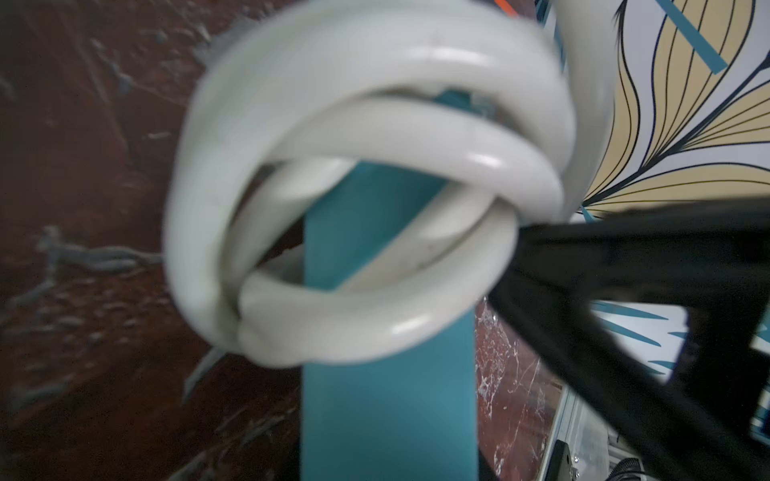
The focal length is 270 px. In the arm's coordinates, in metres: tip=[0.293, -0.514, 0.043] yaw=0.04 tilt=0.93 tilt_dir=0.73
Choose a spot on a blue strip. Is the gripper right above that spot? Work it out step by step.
Blue strip: at (688, 32)
Where the gripper would land: (343, 372)
Gap right in the picture ≈ 0.331 m
Gap up in the picture ≈ 0.256 m
Picture right, in the arm's axes = (cos(yaw), sin(yaw)) = (cos(0.04), sin(0.04)) = (0.999, 0.040)
Picture up, in the arm's axes = (-sin(yaw), cos(yaw)) = (-0.040, 0.999)
Move = gap right · picture right + gap up · picture up = 0.331 · (0.999, 0.040) + 0.256 · (-0.040, 0.999) = (0.320, 0.269) m
Goal = tip + move = (0.293, -0.514) + (0.320, 0.269) = (0.613, -0.245) m
Length of the move = √(0.320² + 0.269²) = 0.418 m
Lined up (within 0.02 m)? 0.418 ≥ 0.02, so no
